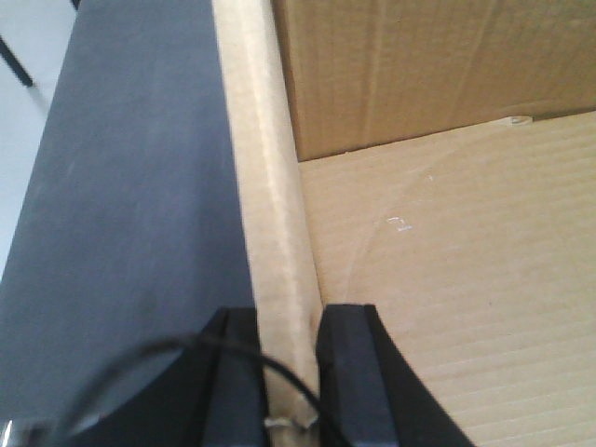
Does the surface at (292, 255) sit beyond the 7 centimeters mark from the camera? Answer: yes
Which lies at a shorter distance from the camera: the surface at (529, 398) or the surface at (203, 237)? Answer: The surface at (529, 398) is closer.
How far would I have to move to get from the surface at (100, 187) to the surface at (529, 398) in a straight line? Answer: Looks like 48.7 centimeters.
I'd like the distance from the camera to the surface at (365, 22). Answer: Its depth is about 22.9 centimeters.
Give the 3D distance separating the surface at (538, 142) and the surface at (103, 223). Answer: Looks like 44.0 centimeters.
